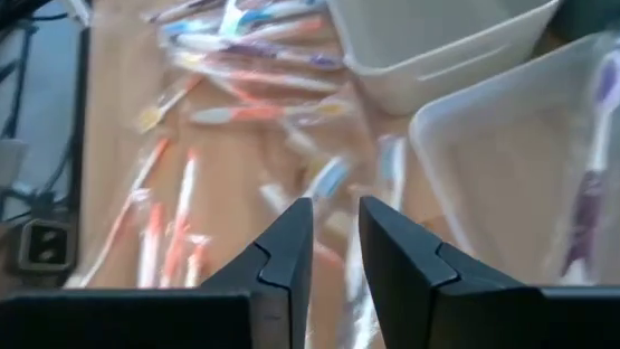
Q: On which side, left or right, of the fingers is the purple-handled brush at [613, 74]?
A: right
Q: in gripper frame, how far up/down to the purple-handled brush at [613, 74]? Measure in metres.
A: up: 0.026m
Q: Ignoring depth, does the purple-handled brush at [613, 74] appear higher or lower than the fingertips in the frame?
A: higher
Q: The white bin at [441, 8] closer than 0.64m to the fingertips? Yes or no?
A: yes
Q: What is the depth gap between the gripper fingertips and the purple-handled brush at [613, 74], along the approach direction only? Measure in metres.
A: roughly 0.093m
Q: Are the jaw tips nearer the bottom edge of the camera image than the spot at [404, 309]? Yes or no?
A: no
